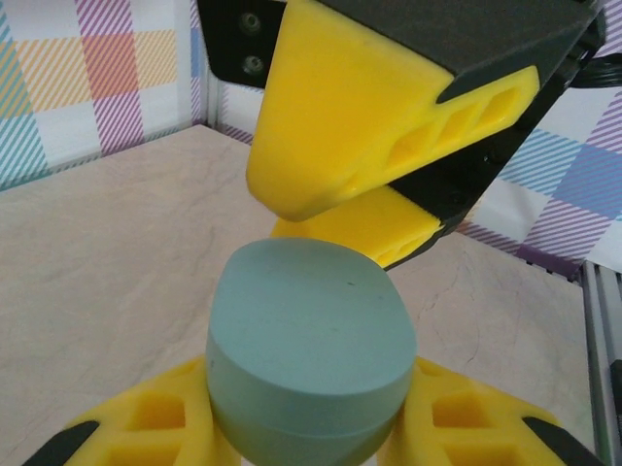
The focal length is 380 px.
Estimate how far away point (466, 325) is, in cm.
43.3
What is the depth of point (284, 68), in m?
0.071
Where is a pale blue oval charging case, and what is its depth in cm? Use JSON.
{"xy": [311, 349], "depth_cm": 6.3}
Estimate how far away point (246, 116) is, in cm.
78.3
